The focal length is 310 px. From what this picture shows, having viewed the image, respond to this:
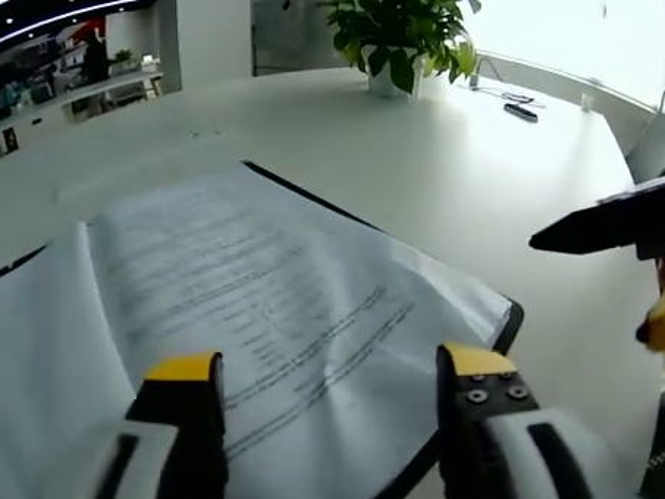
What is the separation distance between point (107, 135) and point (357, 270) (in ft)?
2.001

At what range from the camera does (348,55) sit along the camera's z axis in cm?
65.4

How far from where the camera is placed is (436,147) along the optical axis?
0.401 metres

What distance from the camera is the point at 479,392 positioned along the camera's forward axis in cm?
7.8

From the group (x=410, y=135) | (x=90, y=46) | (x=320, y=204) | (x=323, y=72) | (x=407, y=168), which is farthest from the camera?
(x=90, y=46)

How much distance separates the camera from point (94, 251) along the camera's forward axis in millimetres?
191

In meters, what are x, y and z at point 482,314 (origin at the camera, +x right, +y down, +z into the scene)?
(0.081, 0.037, 0.152)

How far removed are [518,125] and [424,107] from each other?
222mm

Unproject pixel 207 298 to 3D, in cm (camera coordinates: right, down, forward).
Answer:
(-7.2, 3.0, 16.9)

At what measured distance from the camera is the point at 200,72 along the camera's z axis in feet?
7.229

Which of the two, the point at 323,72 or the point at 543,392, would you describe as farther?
the point at 323,72

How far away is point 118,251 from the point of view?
0.633 feet

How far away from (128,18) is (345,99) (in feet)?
21.601

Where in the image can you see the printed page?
(251, 298)

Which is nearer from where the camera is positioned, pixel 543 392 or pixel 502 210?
pixel 543 392

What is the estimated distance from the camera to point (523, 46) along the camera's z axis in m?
1.470

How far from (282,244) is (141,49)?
697.5 cm

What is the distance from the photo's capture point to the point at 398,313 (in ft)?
0.525
